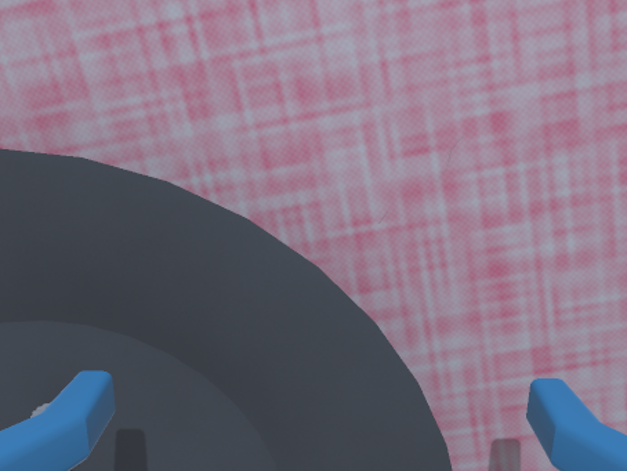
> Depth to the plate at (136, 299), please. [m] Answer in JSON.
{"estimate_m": 0.145}
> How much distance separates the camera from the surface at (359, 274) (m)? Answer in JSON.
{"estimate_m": 0.150}
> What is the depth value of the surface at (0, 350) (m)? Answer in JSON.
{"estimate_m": 0.158}
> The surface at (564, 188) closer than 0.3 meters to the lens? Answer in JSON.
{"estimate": true}
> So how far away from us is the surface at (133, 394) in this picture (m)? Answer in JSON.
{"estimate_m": 0.160}
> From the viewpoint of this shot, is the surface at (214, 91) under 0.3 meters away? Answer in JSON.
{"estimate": true}
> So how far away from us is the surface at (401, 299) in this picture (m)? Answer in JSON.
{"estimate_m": 0.152}
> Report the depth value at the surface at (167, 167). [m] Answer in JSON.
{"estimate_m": 0.143}
